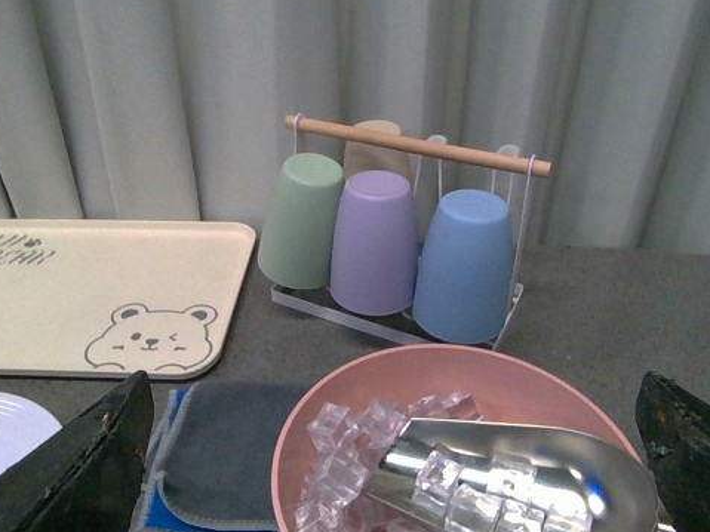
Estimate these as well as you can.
[request] How far away along the pointing direction is the scoop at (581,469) from the gripper fingertips?
[reply] 13.5 cm
[request] Move the end effector until it points at the scoop — how far in each direction, sideways and vertical?
[reply] Right by 12.2 cm; down by 18.3 cm
